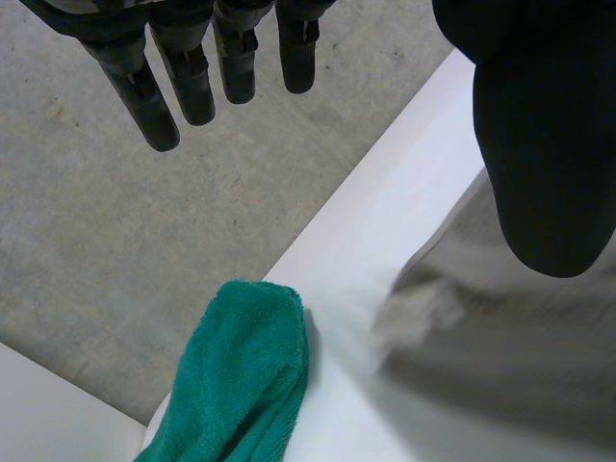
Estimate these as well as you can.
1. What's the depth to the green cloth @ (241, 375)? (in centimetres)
I'd estimate 27.8 cm.
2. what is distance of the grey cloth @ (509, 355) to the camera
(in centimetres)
About 19.6 cm.
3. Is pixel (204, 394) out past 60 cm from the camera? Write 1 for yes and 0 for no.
0
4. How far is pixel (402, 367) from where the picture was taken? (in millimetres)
The camera is 248 mm from pixel (402, 367).
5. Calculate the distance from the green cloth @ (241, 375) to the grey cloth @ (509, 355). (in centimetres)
About 18.0 cm apart.
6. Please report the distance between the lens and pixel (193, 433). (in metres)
That's 0.303 m.
